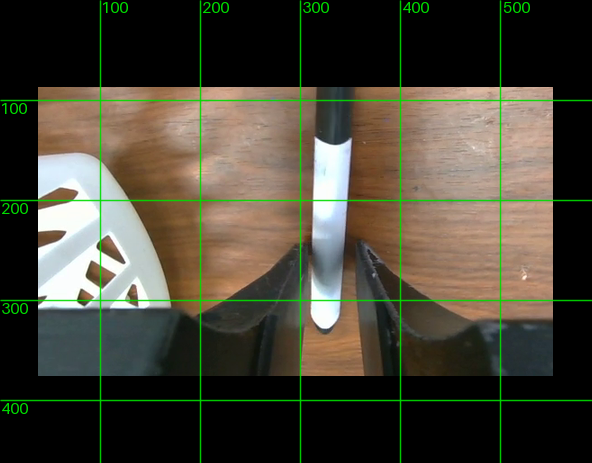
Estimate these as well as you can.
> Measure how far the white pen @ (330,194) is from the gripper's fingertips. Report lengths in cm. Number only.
3.1
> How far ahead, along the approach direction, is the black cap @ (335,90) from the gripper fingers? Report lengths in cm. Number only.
1.7
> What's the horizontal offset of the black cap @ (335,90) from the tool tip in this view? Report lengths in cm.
0.2 to the right
